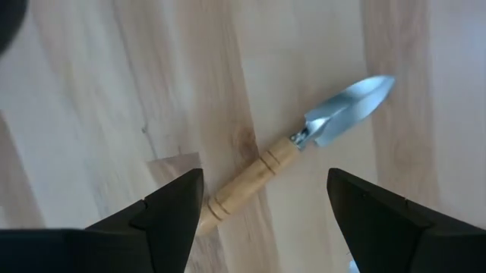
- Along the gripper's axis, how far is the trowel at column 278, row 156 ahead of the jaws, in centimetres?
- 7.6cm
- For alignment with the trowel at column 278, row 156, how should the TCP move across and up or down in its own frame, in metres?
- right: 0.015m; down: 0.021m
